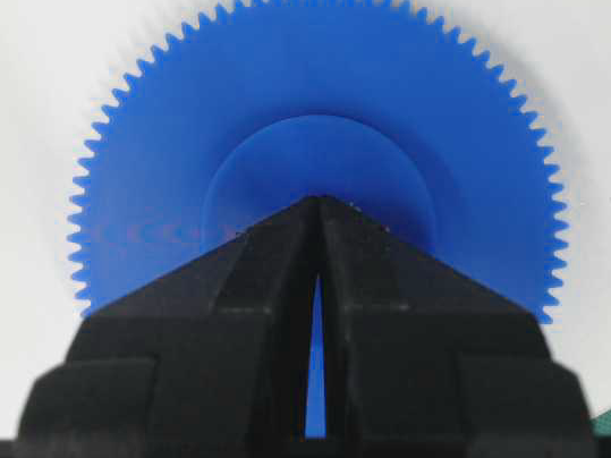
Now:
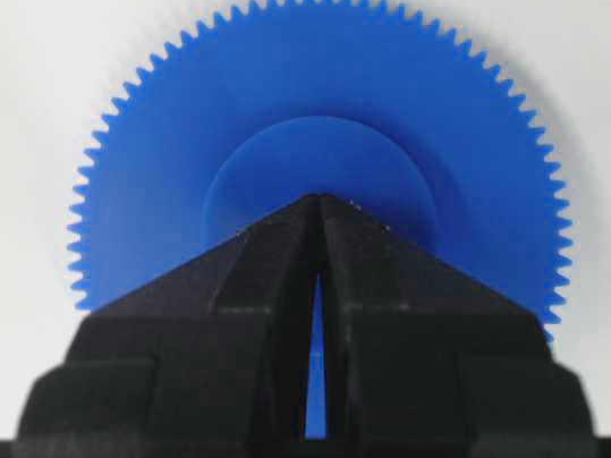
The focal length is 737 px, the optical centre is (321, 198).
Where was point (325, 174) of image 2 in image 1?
moved
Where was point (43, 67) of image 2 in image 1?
out of view
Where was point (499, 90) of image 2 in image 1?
moved
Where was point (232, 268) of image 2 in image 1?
on the gripper
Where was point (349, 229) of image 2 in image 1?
on the gripper
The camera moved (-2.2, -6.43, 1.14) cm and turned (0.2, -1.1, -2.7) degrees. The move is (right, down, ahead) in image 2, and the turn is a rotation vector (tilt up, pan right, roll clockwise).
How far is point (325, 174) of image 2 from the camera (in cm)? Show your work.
Match in image 1: it moved, so can't triangulate
Depth by eye ~ 17.1 cm
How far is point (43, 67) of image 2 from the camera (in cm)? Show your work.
Match in image 1: out of view, so can't triangulate
Depth by eye ~ 20.8 cm
